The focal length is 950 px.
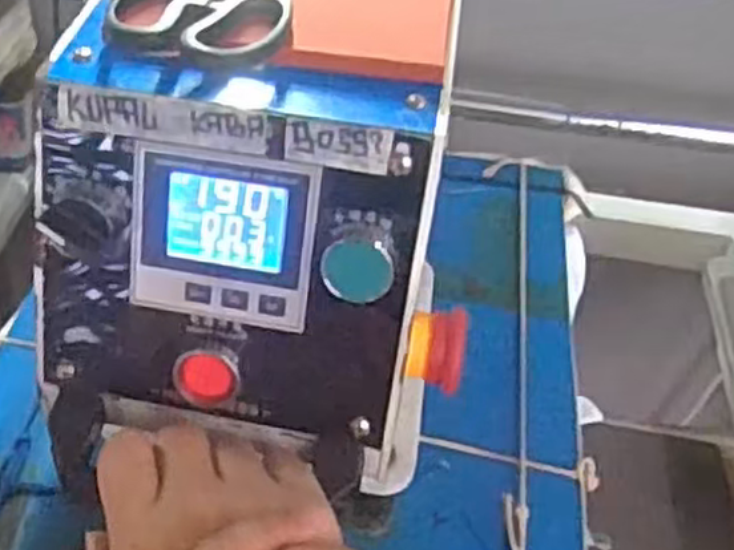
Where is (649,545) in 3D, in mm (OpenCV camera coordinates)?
(215, 207, 786)

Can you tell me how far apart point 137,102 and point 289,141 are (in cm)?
5.9

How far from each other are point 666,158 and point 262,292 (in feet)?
3.15

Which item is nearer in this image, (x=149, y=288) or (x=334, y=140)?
(x=334, y=140)

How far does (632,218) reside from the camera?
3.837ft

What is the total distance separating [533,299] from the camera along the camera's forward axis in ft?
2.45

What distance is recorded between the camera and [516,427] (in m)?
0.65

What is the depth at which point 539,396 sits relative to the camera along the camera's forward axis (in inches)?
26.58

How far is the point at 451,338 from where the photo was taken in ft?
1.36

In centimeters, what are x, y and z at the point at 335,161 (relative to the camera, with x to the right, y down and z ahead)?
(-1.2, -4.2, 34.4)

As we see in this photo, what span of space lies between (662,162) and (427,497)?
0.76 meters

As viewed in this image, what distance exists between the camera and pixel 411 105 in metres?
0.35

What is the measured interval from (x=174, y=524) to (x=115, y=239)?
10.9 cm

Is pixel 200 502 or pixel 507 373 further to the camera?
pixel 507 373

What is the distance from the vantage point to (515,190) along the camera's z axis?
828mm

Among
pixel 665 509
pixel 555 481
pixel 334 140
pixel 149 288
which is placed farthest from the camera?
pixel 665 509

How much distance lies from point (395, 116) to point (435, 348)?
0.12 metres

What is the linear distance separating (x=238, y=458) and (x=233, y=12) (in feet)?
0.58

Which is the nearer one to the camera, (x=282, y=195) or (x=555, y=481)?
(x=282, y=195)

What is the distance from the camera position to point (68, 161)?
0.35 m

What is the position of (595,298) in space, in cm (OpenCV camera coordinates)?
(29.5, 2.7, 128.8)

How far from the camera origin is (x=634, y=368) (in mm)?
1279

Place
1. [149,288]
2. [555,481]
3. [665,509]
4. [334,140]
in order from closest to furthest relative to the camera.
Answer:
[334,140] < [149,288] < [555,481] < [665,509]
